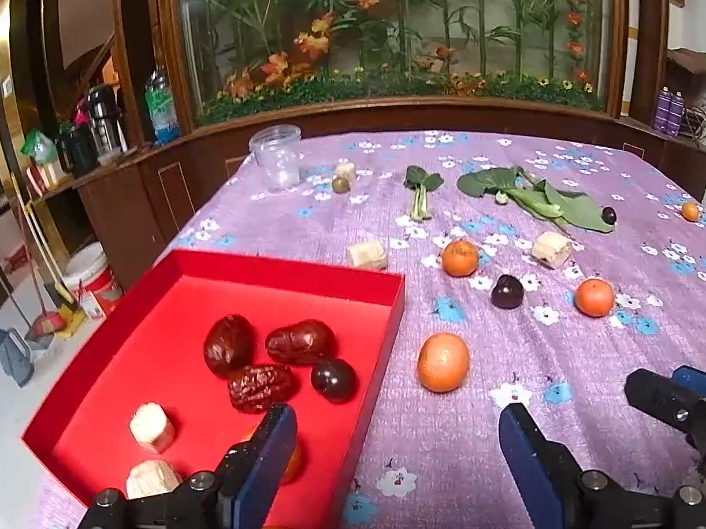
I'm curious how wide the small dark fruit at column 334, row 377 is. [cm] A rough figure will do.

The small dark fruit at column 334, row 377: about 3cm.

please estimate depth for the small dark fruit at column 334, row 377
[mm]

Depth: 208mm.

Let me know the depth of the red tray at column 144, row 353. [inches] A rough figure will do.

9in, roughly.

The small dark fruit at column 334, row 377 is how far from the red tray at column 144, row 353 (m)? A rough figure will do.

Roughly 0.17m.

